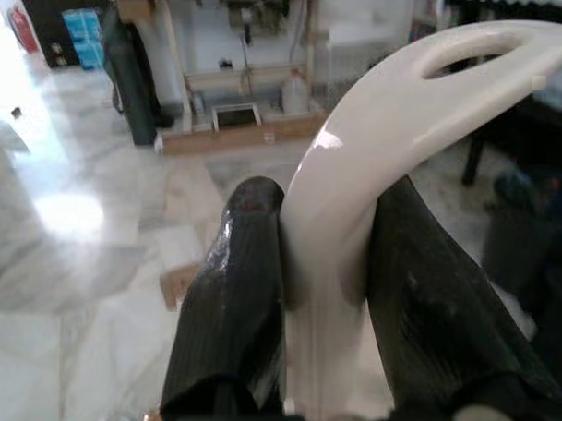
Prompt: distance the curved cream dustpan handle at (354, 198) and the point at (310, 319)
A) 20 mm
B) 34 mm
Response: B

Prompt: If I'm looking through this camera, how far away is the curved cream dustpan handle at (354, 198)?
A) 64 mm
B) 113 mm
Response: A

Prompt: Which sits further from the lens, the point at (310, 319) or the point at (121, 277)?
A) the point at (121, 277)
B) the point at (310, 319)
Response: A

